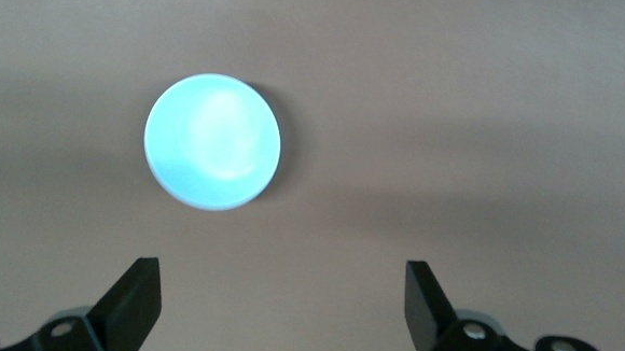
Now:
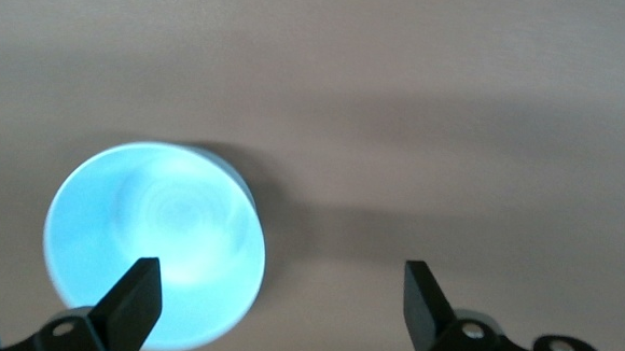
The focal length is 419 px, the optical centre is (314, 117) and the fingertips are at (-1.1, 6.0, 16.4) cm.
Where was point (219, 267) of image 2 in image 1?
[248, 165]
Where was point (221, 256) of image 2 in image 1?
[249, 158]
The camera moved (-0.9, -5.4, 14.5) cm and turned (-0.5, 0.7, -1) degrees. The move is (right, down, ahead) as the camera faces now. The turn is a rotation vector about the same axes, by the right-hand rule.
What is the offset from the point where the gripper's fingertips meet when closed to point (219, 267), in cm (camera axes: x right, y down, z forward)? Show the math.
Match in image 1: (248, 165)
Lens distortion: small
Without the rotation = (248, 165) rotated by (0.5, -0.7, 1) degrees = (242, 160)
Shift in y = 160 - 267 = -107 px
Pixels from centre = 160 - 117 = 43 px
Depth = (focal length * move down - pixels from centre * move ahead) / shift = (419 * (-5.4) - 43 * 14.5) / (-107) = (-2262.6 - 623.5) / (-107) = -2886.1 / (-107) = 27.0 cm
Right of the camera = (x - centre x) * depth / focal length = (219 - 314) * 27.0 / 419 = -6.1 cm
Down from the camera = (y - centre y) * depth / focal length = (267 - 117) * 27.0 / 419 = 9.7 cm
From the fingertips = (right, down, depth) - fingertips = (-6.1, 9.7, 27.0) - (-1.1, 6.0, 16.4) = (-5.0, 3.7, 10.6) cm
Between the fingers? no
